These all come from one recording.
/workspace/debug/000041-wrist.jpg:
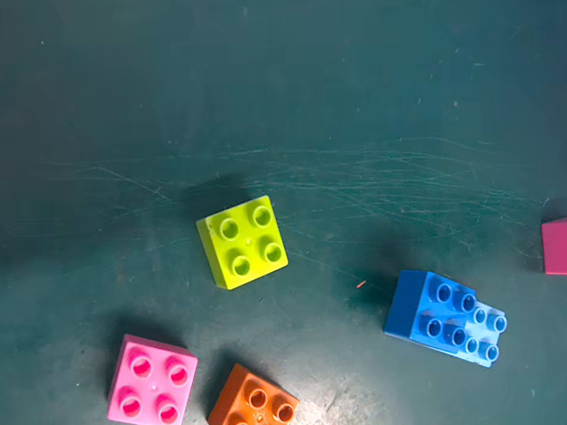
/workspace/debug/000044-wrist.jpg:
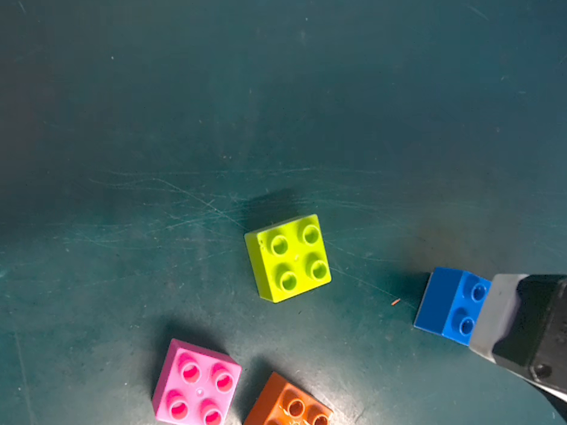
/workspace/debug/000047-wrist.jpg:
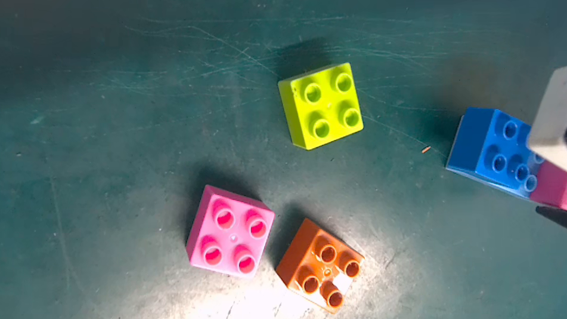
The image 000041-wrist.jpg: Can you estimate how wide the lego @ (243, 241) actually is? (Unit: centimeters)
3.5
